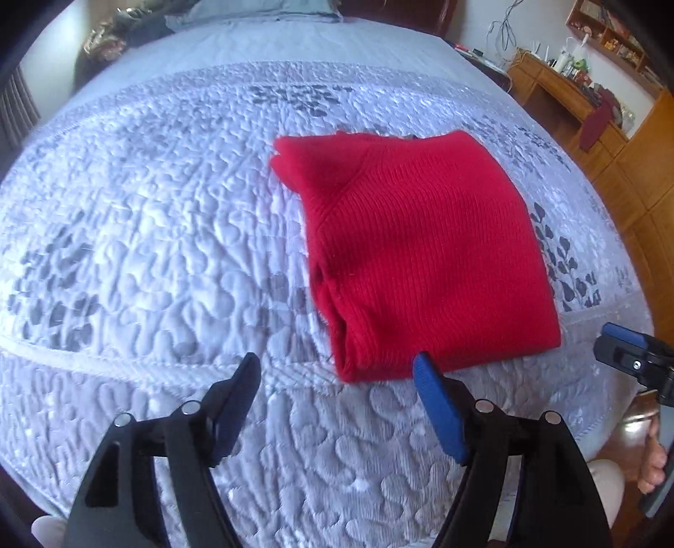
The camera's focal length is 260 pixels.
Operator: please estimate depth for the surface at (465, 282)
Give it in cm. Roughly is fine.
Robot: The surface at (465, 282) sits about 18 centimeters away.
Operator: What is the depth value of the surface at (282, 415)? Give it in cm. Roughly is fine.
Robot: Close to 15 centimeters.
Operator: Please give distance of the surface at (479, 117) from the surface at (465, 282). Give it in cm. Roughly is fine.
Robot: Around 45 centimeters, point to point.
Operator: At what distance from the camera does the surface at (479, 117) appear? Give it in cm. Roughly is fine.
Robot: 39 centimeters.
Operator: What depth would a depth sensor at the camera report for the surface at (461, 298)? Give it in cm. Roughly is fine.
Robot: Close to 17 centimeters.
